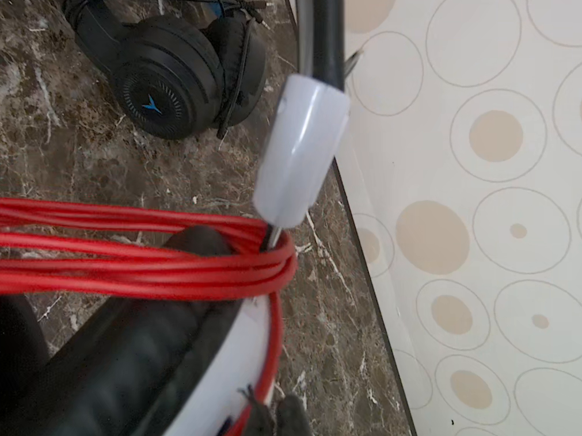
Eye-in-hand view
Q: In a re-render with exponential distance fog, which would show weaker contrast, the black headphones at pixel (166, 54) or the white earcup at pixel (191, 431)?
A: The black headphones
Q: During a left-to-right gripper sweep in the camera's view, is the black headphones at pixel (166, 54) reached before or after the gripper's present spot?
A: Before
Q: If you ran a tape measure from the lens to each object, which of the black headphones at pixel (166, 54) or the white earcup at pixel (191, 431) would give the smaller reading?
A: The white earcup
